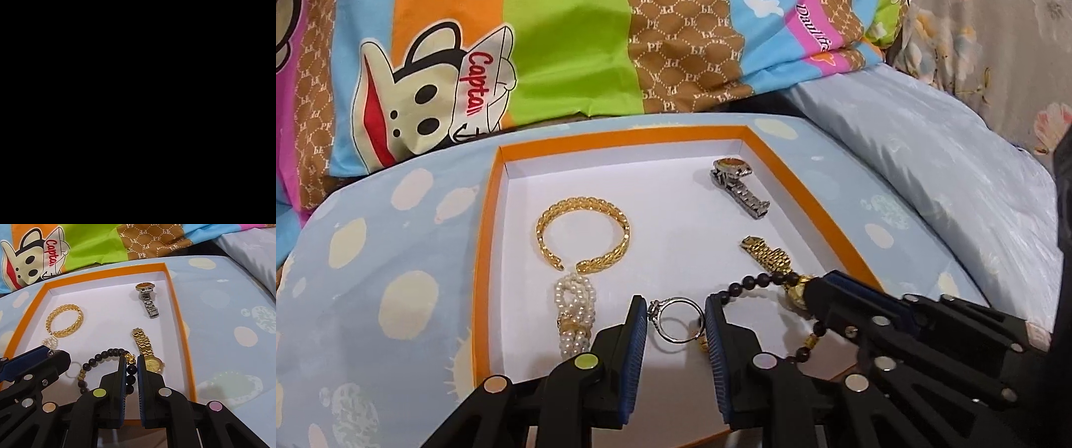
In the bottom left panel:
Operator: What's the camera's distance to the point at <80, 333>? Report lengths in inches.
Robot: about 7.8in
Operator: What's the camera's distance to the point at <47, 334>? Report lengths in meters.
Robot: about 0.204m
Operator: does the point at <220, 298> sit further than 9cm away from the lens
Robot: yes
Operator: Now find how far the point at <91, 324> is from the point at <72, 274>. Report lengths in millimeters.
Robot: about 178mm
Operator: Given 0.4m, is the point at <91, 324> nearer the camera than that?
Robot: yes
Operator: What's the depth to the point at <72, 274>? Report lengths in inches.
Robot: about 12.3in
